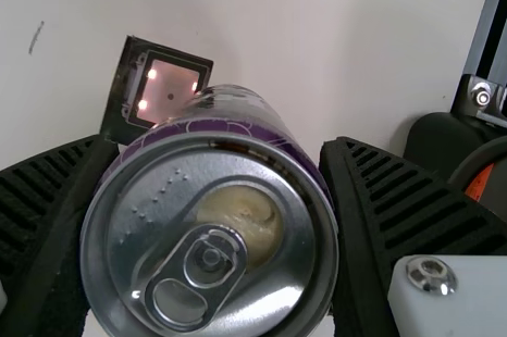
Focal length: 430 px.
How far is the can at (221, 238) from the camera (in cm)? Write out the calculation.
Actual size ≈ 6.0 cm
Endpoints: (104, 327), (316, 167)
Size in pixels = √((316 − 104)² + (327 − 167)²) = 266 px
Depth = focal length × actual size / size in pixels = 430 × 6.0 / 266 = 9.7 cm
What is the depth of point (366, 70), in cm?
28.3
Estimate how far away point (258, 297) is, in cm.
9.7
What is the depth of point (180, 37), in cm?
27.6
